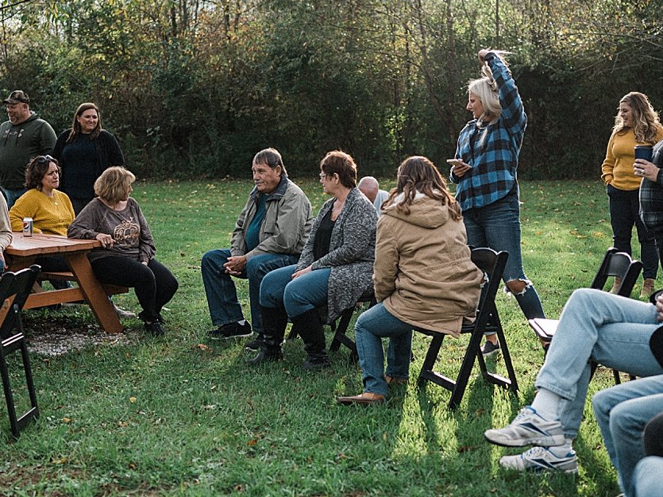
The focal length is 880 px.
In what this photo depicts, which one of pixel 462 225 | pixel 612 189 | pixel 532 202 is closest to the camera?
pixel 462 225

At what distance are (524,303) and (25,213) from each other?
421 cm

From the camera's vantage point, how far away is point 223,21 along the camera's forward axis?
79.0 feet

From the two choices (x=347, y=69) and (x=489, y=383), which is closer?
(x=489, y=383)

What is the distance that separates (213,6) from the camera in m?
25.7

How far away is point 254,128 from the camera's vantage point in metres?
23.4

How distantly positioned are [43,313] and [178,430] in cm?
348

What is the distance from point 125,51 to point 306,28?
5.31 m

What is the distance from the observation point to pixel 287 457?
4441 mm

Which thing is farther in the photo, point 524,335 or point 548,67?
point 548,67

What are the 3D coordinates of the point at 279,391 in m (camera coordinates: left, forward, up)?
(0.32, 5.49, -0.89)

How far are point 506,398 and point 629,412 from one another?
200 cm

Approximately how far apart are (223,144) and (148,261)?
53.9 ft

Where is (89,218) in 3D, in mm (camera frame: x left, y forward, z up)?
(1969, 7119, 242)

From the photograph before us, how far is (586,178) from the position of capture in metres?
20.7

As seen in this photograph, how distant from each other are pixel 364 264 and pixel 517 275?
1.21 metres

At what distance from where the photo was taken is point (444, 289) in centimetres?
510

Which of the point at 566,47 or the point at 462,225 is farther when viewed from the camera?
the point at 566,47

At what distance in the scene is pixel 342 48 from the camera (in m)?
21.8

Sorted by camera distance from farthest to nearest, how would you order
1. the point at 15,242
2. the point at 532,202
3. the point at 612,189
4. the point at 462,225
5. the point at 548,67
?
the point at 548,67, the point at 532,202, the point at 612,189, the point at 15,242, the point at 462,225

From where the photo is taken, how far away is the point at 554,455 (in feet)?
13.5

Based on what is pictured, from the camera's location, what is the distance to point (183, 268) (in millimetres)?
10122

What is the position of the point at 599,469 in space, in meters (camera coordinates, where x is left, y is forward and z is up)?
(-1.25, 4.20, -1.03)
